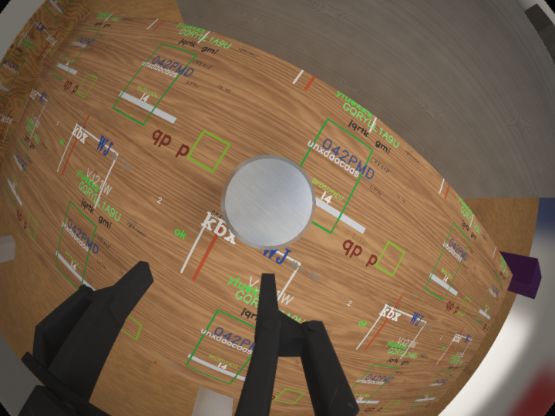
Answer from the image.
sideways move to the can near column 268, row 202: 32 mm to the right
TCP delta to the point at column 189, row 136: 81 mm to the left / 74 mm up / 189 mm forward
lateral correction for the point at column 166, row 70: 134 mm to the left
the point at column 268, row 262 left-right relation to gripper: Right
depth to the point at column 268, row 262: 268 mm
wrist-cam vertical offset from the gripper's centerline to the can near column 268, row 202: 20 mm up
